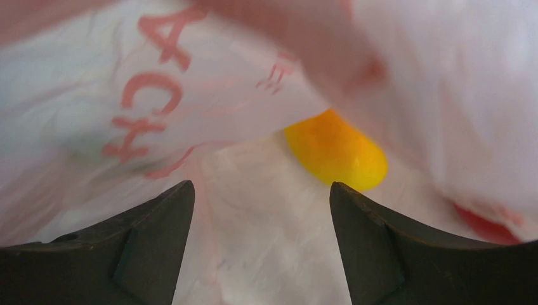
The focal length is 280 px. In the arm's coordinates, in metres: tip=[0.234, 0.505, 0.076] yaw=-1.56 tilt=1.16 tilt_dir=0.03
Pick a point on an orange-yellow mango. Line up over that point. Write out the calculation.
Orange-yellow mango: pixel (336, 152)
Spot straight below the gripper: (265, 199)
Error right in the image ≈ 0.048 m
Error up in the image ≈ 0.027 m
Image right, in the arm's axes = (cos(yaw), sin(yaw)) = (cos(-1.56), sin(-1.56)) = (0.011, -1.000)
Image up, in the arm's axes = (-sin(yaw), cos(yaw)) = (1.000, 0.011)
Move = error right * image right + error up * image up = 0.048 * (0.011, -1.000) + 0.027 * (1.000, 0.011) = (0.028, -0.048) m
New position = tip + move = (0.234, 0.505) + (0.028, -0.048) = (0.262, 0.457) m
Distance to move = sqrt(0.028^2 + (-0.048)^2) = 0.056 m
Lined up before the move (within 0.02 m)? 0.056 >= 0.02, so no
